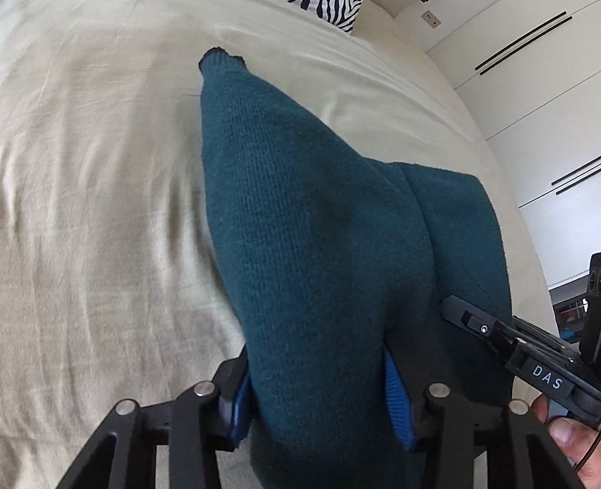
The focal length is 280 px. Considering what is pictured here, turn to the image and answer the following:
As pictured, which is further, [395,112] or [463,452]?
[395,112]

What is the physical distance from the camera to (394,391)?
0.079m

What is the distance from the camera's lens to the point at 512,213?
61.0 centimetres

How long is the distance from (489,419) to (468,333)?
0.149 meters

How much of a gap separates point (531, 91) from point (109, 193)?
202.9 centimetres

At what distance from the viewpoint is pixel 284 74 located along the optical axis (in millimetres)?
252

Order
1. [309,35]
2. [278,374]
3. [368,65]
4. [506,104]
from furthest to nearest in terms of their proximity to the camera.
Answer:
[506,104]
[368,65]
[309,35]
[278,374]

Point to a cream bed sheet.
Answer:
[68, 175]

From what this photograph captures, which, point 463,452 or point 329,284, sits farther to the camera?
point 329,284

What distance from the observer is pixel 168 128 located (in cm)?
15.4

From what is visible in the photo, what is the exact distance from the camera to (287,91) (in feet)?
0.792

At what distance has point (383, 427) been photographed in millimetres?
85

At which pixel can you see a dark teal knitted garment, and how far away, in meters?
[301, 239], 0.094 meters

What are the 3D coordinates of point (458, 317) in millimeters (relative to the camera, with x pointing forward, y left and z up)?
(184, -119, -54)

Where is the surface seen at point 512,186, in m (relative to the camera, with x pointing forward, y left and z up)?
(1.310, -1.258, 0.378)

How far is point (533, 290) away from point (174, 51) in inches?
31.07

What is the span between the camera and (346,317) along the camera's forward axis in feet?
0.295

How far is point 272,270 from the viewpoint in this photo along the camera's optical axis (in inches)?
3.54

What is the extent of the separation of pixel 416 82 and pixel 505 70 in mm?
1472
